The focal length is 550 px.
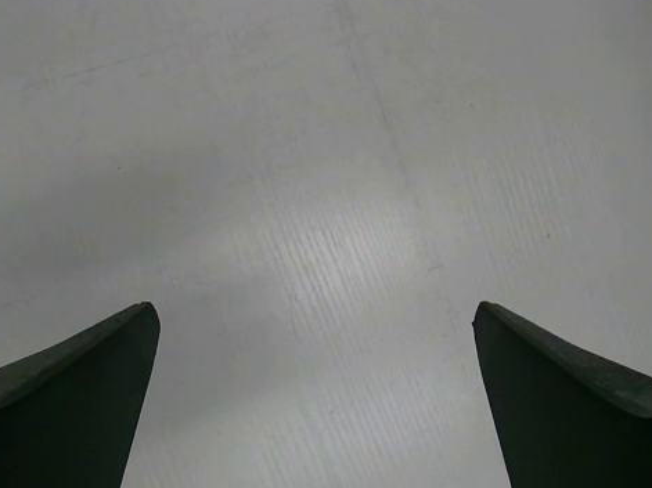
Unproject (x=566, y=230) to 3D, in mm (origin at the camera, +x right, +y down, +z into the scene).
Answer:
(161, -9, 365)

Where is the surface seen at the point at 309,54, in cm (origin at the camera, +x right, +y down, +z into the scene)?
(-1.0, -11.4, 32.7)

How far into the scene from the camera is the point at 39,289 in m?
0.288

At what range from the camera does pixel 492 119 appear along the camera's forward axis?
354 millimetres

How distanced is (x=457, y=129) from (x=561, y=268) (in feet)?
0.384

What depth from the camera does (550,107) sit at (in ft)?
1.196

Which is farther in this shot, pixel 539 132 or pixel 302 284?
pixel 539 132

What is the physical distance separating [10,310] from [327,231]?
0.179 meters

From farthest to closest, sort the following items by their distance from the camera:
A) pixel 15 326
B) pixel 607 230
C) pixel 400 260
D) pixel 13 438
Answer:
1. pixel 607 230
2. pixel 400 260
3. pixel 15 326
4. pixel 13 438

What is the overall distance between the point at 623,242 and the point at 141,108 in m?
0.326

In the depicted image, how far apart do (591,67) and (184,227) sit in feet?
0.960

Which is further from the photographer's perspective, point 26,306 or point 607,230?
point 607,230

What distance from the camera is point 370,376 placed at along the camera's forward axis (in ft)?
1.083

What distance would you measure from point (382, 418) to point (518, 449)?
0.221m

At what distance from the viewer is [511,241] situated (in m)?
0.355

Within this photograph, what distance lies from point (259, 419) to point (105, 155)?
0.173 metres

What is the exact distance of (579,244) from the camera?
0.367 metres

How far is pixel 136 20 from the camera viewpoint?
0.997ft

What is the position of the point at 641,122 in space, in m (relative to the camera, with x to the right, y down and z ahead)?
(0.221, -0.085, 0.382)

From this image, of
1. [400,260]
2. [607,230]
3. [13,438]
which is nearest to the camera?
[13,438]

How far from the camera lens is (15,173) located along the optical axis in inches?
11.30

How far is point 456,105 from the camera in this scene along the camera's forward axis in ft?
1.143
